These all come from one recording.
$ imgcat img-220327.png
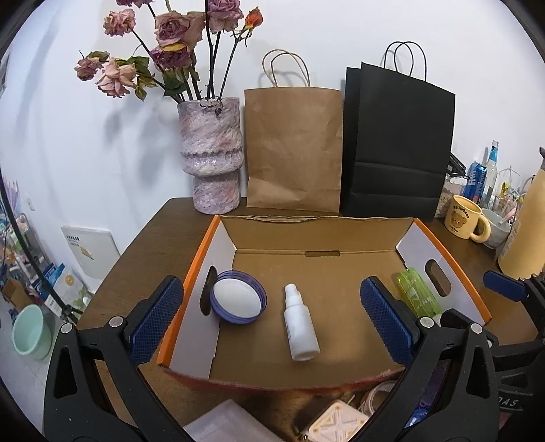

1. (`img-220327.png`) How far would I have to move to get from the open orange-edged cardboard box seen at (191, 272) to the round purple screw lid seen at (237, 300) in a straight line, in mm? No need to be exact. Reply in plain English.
It comes to 67 mm.
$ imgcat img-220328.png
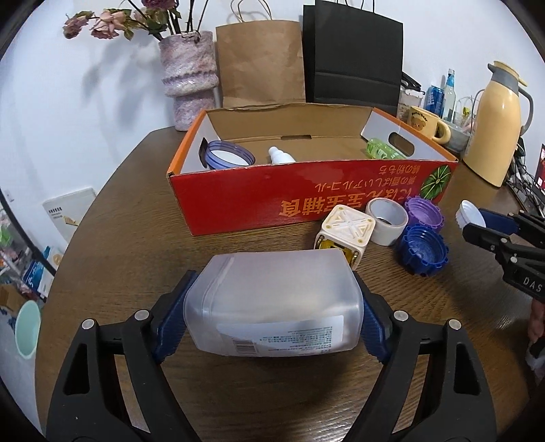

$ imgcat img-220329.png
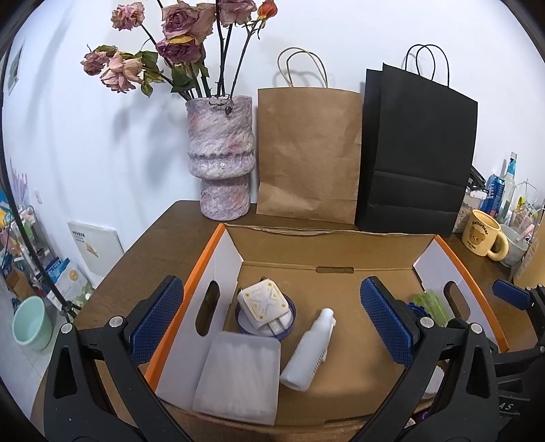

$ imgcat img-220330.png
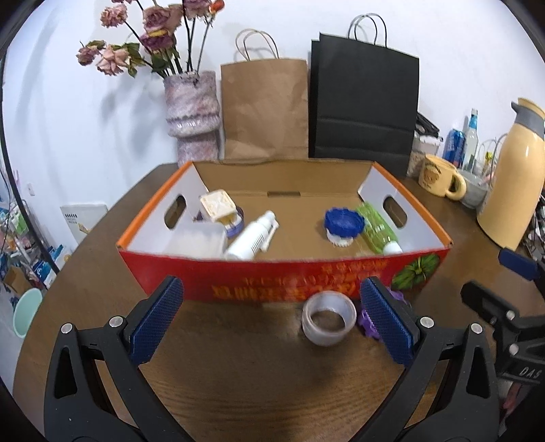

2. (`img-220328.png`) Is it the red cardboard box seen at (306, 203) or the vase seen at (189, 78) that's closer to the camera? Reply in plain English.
The red cardboard box.
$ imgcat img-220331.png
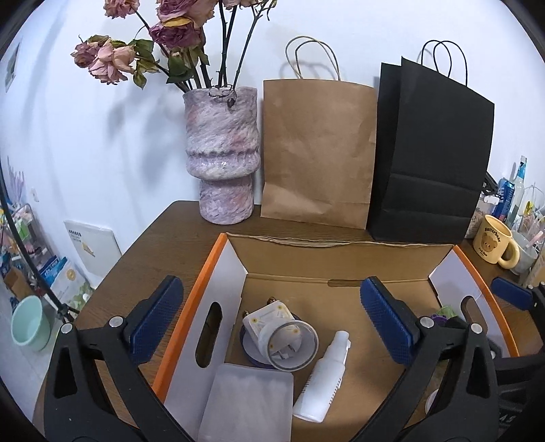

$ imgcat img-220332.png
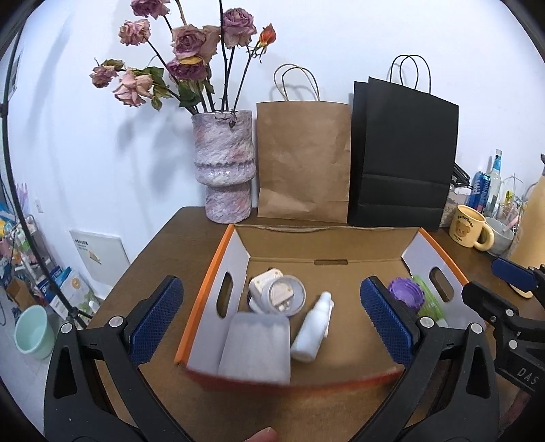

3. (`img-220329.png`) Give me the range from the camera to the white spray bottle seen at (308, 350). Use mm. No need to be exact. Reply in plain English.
160 mm, roughly.
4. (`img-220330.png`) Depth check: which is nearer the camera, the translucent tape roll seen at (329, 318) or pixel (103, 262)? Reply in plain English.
Going with the translucent tape roll seen at (329, 318).
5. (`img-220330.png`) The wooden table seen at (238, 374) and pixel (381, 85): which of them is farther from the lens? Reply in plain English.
Pixel (381, 85) is further away.
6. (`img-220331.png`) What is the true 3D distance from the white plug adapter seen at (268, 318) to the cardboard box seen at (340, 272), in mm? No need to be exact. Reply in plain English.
Just about 125 mm.
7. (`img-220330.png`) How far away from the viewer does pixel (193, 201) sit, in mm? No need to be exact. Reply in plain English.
I'd estimate 309 mm.
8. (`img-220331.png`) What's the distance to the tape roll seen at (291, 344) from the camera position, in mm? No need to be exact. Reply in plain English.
Depth: 162 mm.
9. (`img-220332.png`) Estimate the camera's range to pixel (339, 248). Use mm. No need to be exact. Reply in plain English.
Somewhere near 325 mm.
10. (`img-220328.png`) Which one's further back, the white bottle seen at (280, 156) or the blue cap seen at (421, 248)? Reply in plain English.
Looks like the white bottle.
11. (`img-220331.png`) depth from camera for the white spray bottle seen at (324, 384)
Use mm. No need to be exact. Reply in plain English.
Its depth is about 125 mm.
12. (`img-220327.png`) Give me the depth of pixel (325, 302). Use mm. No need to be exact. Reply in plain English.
Close to 246 mm.
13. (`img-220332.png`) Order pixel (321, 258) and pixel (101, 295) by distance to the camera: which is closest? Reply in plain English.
Pixel (321, 258) is closest.
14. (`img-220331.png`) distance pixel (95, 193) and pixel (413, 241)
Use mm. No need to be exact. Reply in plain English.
889 mm or so.
